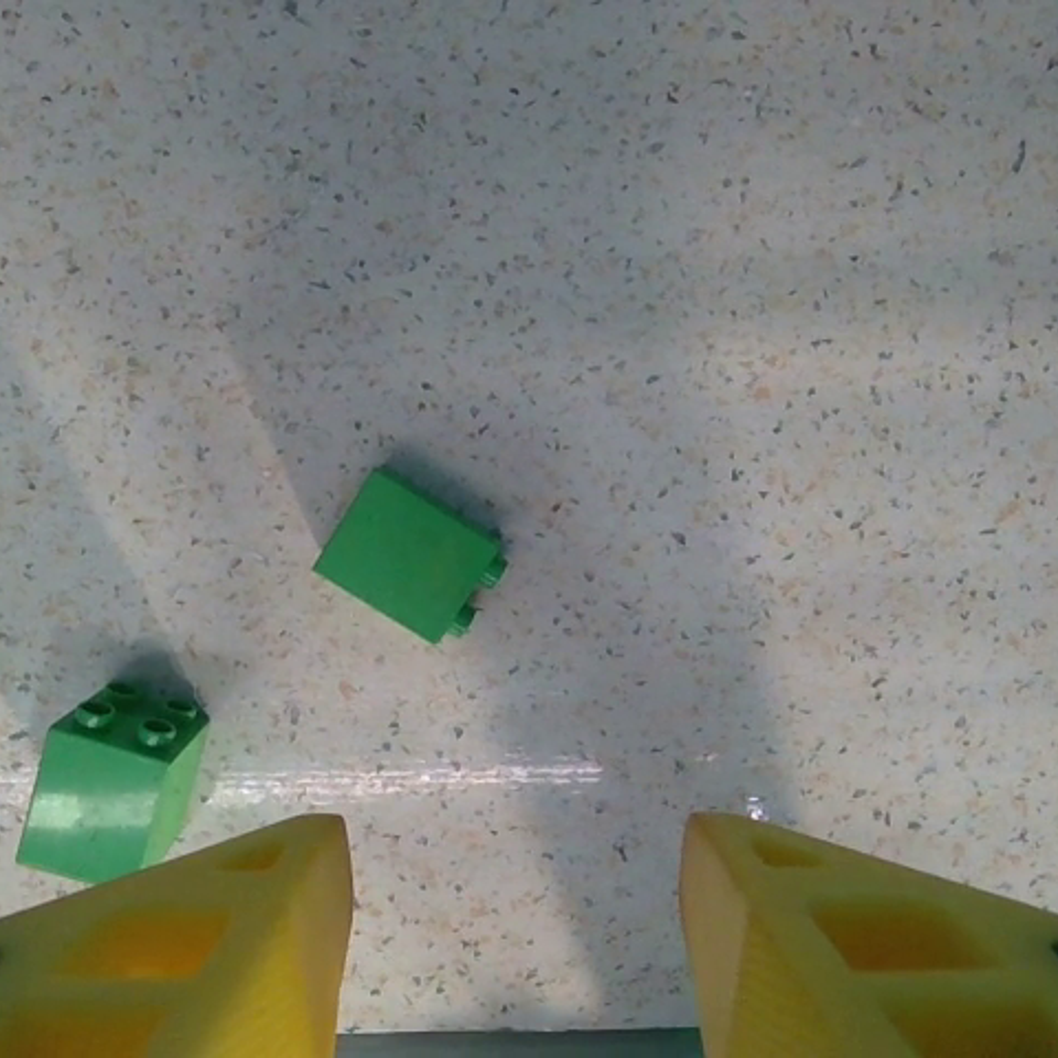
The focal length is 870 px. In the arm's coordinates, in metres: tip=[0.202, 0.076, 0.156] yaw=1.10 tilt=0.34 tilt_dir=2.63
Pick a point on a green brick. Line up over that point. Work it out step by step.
Green brick: at (411, 558)
Going straight down, the gripper lands at: (506, 599)
Gap right in the picture ≈ -0.025 m
Gap up in the picture ≈ 0.014 m
Picture right, in the arm's axes = (cos(yaw), sin(yaw)) = (cos(1.10), sin(1.10)) = (0.454, 0.891)
Picture up, in the arm's axes = (-sin(yaw), cos(yaw)) = (-0.891, 0.454)
Move = gap right · picture right + gap up · picture up = -0.025 · (0.454, 0.891) + 0.014 · (-0.891, 0.454) = (-0.024, -0.016) m
Goal = tip + move = (0.202, 0.076) + (-0.024, -0.016) = (0.178, 0.060) m
Length of the move = √((-0.024)² + (-0.016)²) = 0.029 m
Lined up already (within 0.02 m)? 0.029 ≥ 0.02, so no
